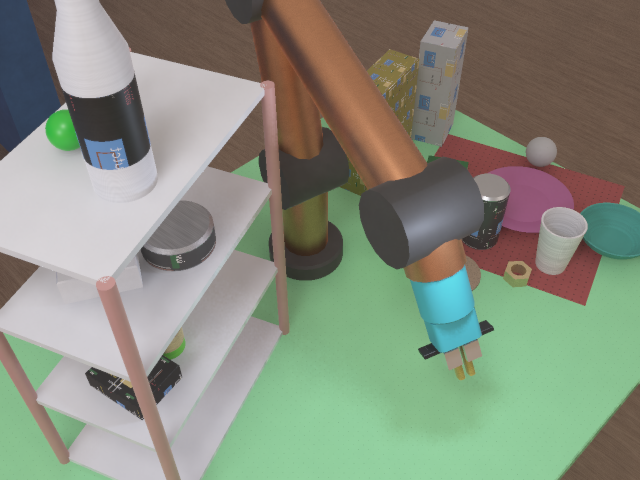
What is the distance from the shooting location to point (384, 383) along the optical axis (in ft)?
3.409

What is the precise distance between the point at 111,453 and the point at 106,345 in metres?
0.303

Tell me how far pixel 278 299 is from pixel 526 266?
420mm

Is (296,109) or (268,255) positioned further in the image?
(268,255)

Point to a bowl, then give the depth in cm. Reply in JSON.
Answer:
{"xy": [613, 230], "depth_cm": 124.4}

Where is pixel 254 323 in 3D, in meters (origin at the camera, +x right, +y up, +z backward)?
(-0.101, -0.129, -1.105)

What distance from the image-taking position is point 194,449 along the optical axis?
960 millimetres

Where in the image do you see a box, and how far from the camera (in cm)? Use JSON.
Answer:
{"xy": [438, 81], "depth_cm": 131.1}

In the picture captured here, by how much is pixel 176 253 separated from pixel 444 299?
0.995ft

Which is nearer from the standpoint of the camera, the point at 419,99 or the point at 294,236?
the point at 294,236

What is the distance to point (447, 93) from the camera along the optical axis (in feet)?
4.334

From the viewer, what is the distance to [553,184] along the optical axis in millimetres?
1313

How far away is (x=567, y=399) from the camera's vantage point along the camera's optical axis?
1019 millimetres

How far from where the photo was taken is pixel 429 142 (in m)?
1.415

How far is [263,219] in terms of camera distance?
127.4 centimetres

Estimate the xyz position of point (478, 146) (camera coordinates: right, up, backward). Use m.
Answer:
(0.314, 0.185, -1.411)

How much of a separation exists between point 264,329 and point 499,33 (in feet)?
9.087

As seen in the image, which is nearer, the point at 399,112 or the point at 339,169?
the point at 339,169

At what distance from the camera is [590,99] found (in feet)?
10.050
